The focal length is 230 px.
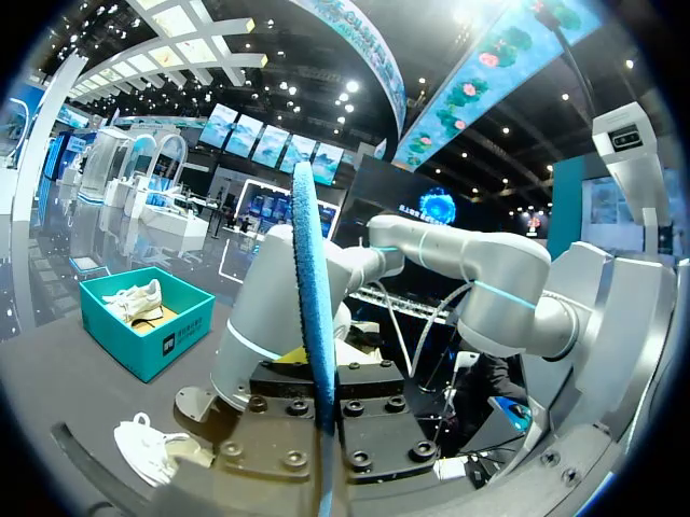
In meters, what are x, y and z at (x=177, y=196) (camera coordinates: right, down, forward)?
(-3.556, -1.364, 4.051)

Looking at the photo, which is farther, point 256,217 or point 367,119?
point 256,217

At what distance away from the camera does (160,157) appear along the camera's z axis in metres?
3.80

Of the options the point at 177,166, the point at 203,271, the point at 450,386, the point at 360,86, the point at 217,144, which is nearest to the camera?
the point at 450,386

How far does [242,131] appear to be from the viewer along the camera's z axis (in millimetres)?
5693

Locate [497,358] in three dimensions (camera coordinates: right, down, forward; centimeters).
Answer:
(92.8, 58.1, 98.4)

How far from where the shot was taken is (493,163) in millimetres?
4520

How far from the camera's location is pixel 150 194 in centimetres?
375.4

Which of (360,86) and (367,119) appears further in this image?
(367,119)

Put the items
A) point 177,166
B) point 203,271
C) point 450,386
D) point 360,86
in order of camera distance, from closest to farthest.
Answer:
1. point 450,386
2. point 203,271
3. point 360,86
4. point 177,166

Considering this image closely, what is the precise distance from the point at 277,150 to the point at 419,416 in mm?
6890

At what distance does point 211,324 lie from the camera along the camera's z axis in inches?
29.34

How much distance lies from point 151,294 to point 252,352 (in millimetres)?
646

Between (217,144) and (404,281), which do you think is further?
(217,144)

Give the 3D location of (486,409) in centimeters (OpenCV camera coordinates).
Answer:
(79.8, 81.2, 81.4)

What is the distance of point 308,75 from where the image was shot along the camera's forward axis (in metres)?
3.97

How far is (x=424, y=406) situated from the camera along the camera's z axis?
66.30 inches

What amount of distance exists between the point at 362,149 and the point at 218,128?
4465 millimetres

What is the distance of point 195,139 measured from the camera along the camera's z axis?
211.78 inches

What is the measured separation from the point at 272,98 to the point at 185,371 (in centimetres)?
691.9

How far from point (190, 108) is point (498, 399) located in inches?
370.02

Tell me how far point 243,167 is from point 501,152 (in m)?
7.13

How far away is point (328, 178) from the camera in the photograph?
249.56 inches
